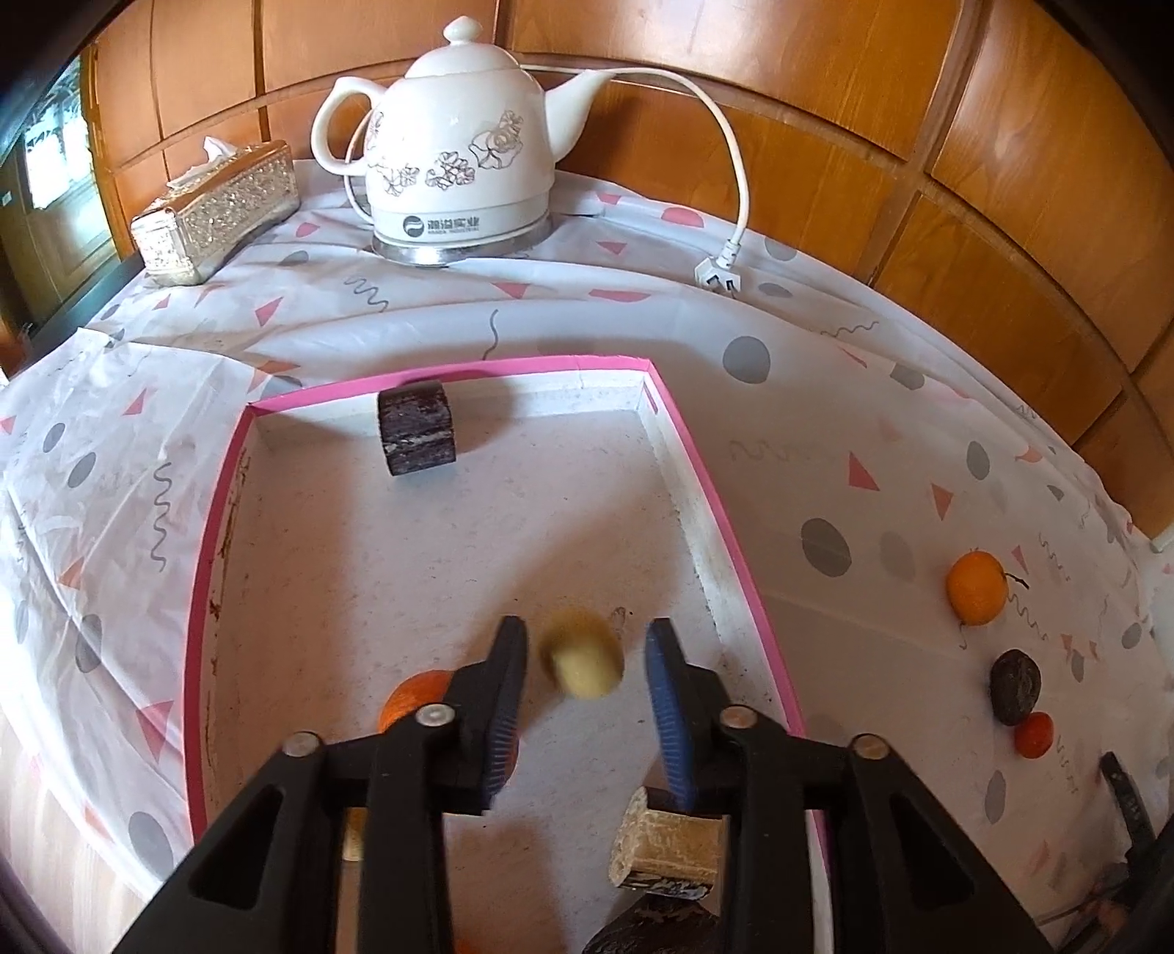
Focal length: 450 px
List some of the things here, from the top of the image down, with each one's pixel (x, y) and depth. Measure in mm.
- white power plug: [709, 274], 272 mm
- dark brown block: [414, 420], 153 mm
- orange fruit: [425, 687], 104 mm
- light brown wooden block: [668, 853], 89 mm

